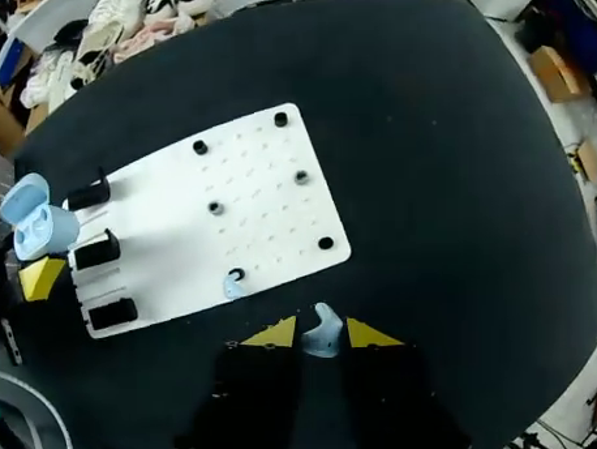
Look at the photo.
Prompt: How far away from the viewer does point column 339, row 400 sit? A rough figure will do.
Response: 0.23 m

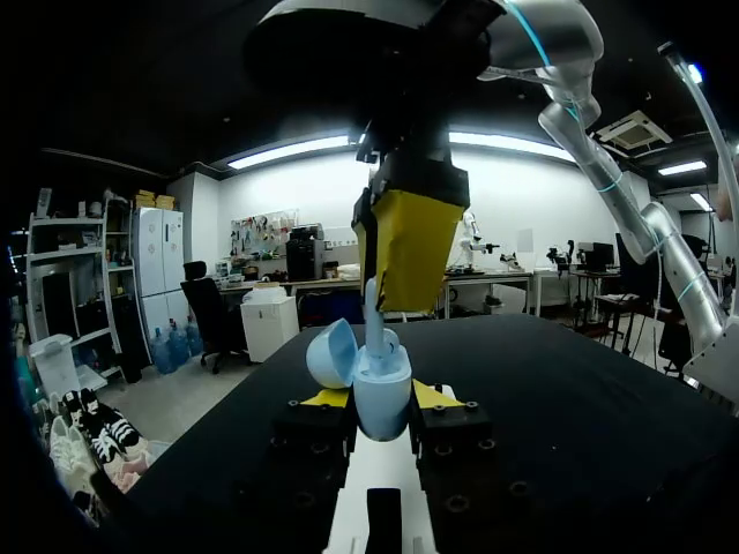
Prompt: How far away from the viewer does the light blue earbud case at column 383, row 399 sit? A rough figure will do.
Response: 0.08 m

